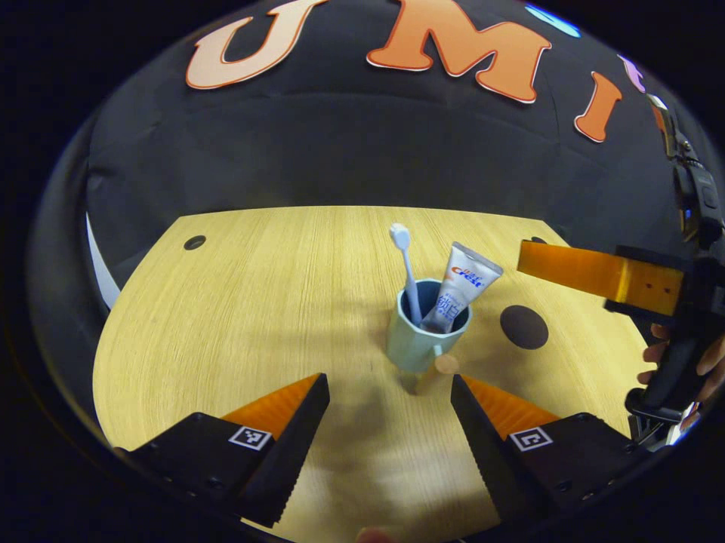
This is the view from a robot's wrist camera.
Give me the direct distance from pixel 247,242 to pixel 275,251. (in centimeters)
6.4 cm
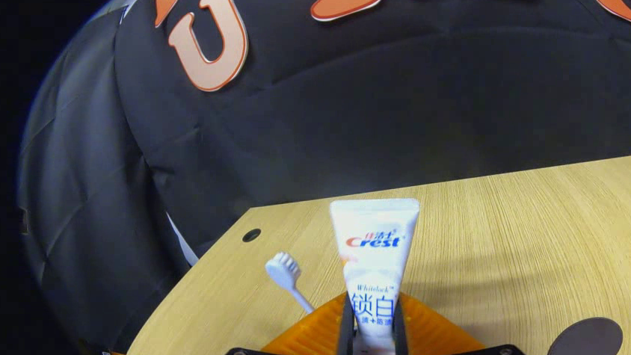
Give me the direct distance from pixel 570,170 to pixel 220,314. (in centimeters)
75.8 cm
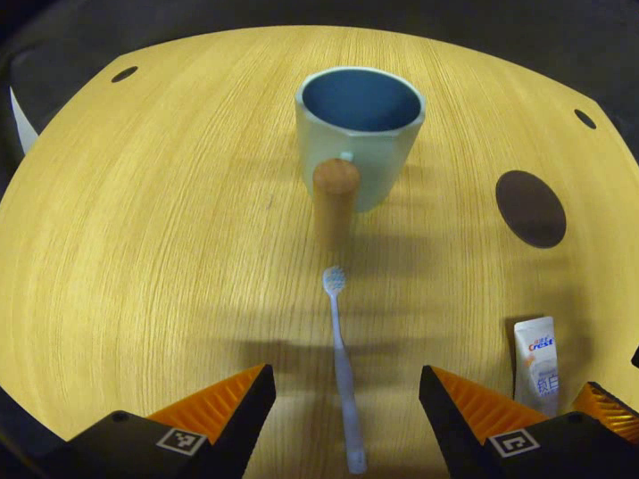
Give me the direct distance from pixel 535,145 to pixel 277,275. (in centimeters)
35.5 cm
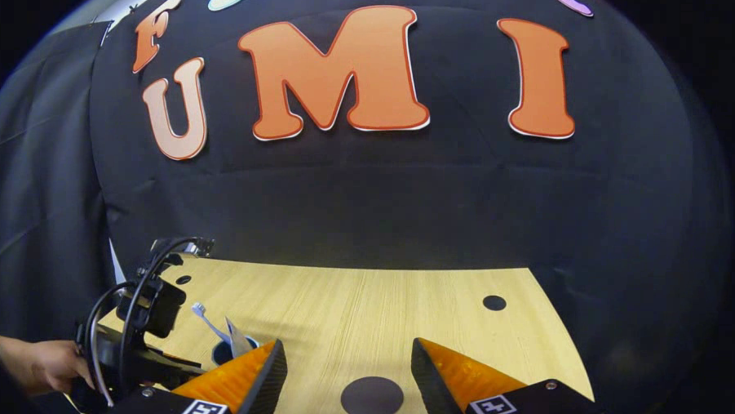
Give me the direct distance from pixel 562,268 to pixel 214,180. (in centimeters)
97.3 cm
